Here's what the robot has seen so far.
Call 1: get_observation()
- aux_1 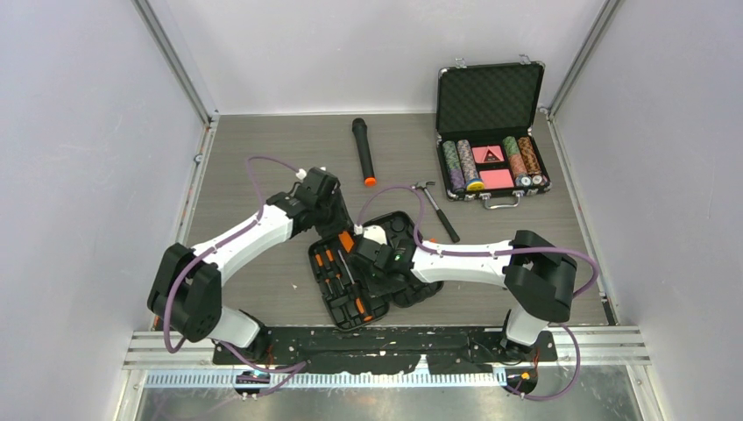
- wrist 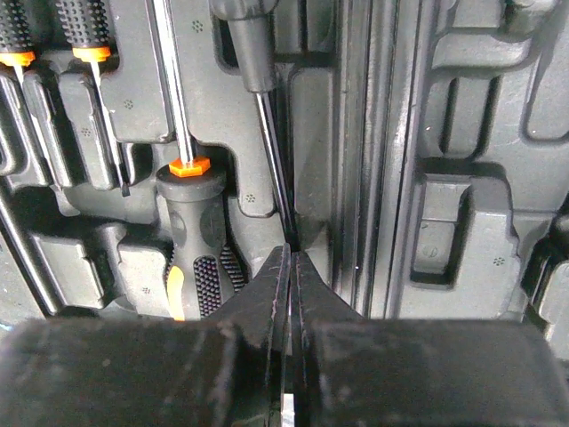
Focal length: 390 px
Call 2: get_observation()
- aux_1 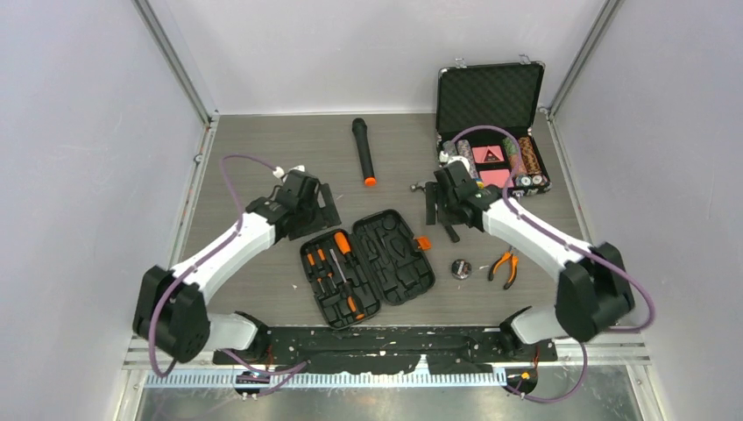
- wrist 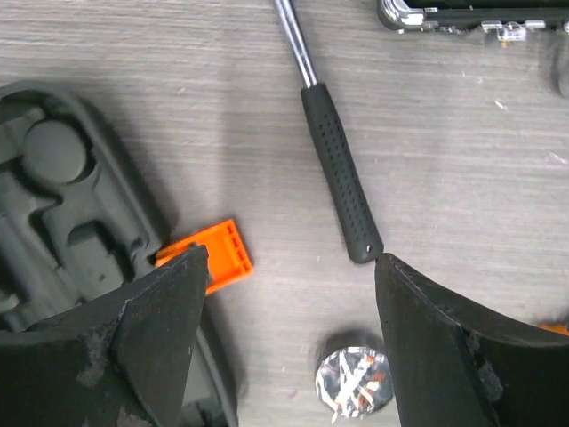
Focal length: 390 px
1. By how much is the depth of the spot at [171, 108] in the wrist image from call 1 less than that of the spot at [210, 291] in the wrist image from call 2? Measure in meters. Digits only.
0.107
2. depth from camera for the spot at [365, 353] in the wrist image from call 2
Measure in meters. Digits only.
0.239
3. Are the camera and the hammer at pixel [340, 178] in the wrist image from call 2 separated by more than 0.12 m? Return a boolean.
True
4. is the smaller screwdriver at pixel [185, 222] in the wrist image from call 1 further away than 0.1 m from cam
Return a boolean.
True
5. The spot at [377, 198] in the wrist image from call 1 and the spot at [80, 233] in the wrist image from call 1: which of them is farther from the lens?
spot at [80, 233] in the wrist image from call 1
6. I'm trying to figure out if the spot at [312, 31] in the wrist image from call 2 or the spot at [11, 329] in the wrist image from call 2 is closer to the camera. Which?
spot at [312, 31] in the wrist image from call 2
